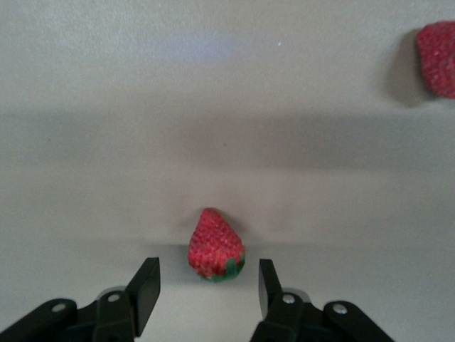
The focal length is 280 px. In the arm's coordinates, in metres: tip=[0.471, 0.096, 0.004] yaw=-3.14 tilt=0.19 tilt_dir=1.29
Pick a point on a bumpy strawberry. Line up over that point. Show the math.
Bumpy strawberry: at (217, 249)
Going straight down, the gripper lands at: (211, 272)
Gap right in the image ≈ 0.005 m
Gap up in the image ≈ 0.023 m
Image right, in the arm's axes = (cos(yaw), sin(yaw)) = (cos(-3.14), sin(-3.14)) = (-1.000, -0.002)
Image up, in the arm's axes = (-sin(yaw), cos(yaw)) = (0.002, -1.000)
Move = gap right * image right + gap up * image up = 0.005 * (-1.000, -0.002) + 0.023 * (0.002, -1.000) = (-0.005, -0.023) m
Goal = tip + move = (0.471, 0.096) + (-0.005, -0.023) = (0.466, 0.073) m
Distance to move = sqrt((-0.005)^2 + (-0.023)^2) = 0.024 m
Lined up to begin with (within 0.02 m)? 0.024 >= 0.02, so no
